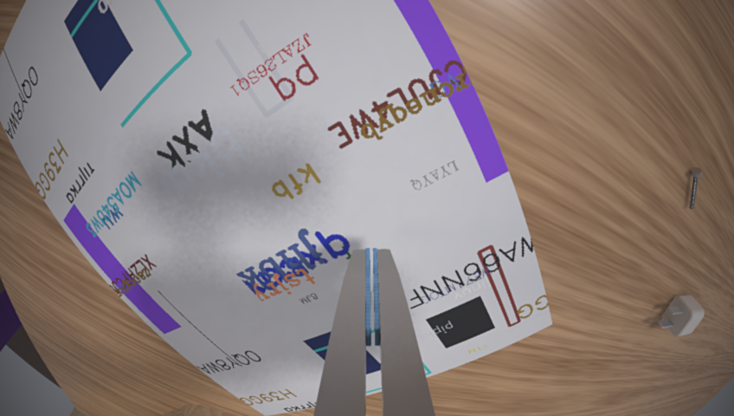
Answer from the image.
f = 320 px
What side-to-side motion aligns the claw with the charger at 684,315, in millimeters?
220 mm right

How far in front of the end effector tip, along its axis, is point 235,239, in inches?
0.7 in

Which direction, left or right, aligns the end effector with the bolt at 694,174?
Right

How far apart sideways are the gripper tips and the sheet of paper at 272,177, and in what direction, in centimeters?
3.6 cm left

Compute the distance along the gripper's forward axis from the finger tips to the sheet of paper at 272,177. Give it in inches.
0.7 in

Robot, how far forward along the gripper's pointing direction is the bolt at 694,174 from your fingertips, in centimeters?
1.3 cm

